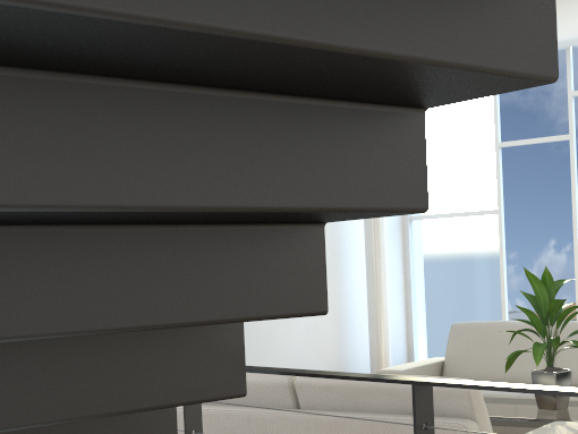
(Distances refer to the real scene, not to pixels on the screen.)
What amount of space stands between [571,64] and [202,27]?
22.0ft

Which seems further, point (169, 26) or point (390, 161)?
point (390, 161)

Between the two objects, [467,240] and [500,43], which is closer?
[500,43]

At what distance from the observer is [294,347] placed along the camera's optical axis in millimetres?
6484

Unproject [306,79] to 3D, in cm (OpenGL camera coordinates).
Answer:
(2, 18, -134)

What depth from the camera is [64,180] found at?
120cm

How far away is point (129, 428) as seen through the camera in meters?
2.08

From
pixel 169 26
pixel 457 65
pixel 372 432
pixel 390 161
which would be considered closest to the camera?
pixel 169 26

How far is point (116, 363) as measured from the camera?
5.88ft

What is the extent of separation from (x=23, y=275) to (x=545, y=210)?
640cm

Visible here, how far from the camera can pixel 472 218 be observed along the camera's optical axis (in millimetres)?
7709

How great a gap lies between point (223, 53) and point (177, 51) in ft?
0.19

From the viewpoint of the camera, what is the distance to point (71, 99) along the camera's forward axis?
1.22m

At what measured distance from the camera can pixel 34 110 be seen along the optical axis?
3.88ft

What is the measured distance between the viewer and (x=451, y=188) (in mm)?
7801

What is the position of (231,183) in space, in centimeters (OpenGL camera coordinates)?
(-8, 5, -137)

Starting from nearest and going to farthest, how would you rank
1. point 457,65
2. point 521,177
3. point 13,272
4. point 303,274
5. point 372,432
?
point 457,65, point 13,272, point 303,274, point 372,432, point 521,177

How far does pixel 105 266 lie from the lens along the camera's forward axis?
4.96 feet

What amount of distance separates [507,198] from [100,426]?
5908 mm

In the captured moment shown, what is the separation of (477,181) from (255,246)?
20.2ft

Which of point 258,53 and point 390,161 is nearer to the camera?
point 258,53

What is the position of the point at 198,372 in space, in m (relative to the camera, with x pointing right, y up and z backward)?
(-0.17, -0.30, -1.91)

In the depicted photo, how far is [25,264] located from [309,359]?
531 cm
